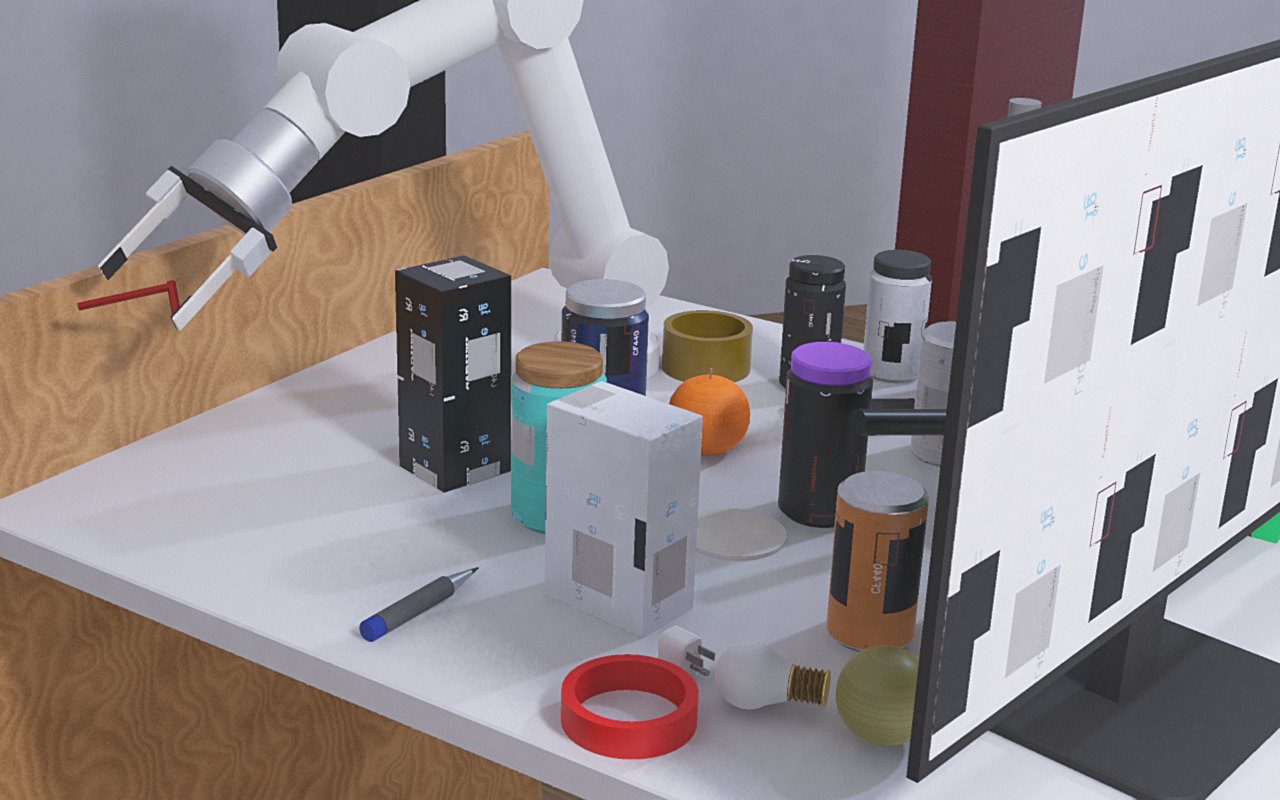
the box near column 454, row 371 depth	145 cm.
point column 266, row 530 depth estimate	141 cm.
measured distance the box near column 454, row 371 to the can near column 876, row 560	42 cm.
d(the coaster near column 738, row 534, the hex key near column 136, row 294)	54 cm.
the can near column 876, row 560 camera depth	123 cm.
the hex key near column 136, row 294 camera distance	142 cm.
